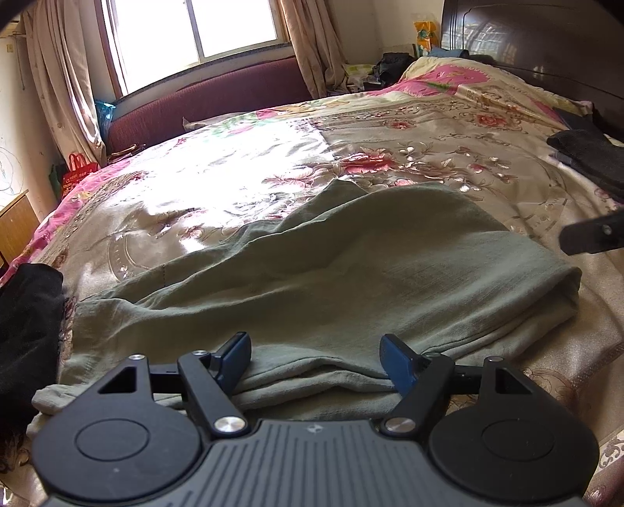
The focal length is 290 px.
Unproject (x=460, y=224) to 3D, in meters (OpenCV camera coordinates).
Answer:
(0.116, -0.037, 0.209)

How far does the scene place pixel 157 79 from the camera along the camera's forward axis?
1724mm

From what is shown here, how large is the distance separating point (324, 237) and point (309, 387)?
0.12m

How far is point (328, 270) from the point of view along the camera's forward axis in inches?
8.14

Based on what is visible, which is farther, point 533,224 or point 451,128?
point 451,128

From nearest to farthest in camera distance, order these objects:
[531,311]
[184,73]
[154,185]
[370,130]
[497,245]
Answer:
[531,311] < [497,245] < [154,185] < [370,130] < [184,73]

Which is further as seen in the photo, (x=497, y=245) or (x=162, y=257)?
(x=162, y=257)

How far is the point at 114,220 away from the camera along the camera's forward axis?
393 mm

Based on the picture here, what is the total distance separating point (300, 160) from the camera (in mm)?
485

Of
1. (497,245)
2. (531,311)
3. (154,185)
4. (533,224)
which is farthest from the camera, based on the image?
(154,185)

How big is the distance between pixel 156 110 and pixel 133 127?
0.703ft

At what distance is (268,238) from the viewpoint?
217 millimetres

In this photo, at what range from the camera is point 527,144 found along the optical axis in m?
0.47

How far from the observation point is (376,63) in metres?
1.91

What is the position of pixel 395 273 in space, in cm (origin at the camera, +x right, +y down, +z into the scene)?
(5.5, 0.2, 19.0)

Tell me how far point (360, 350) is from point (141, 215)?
0.39 m

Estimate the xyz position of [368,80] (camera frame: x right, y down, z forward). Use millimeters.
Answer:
(373, -1305, 1669)

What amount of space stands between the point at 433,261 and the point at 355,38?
2449mm

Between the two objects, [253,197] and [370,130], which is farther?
[370,130]

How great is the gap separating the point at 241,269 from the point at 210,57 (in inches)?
94.92

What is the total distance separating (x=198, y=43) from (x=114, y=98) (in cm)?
79.3

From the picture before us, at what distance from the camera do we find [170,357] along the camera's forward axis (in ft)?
0.52

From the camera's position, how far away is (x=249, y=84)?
70.26 inches
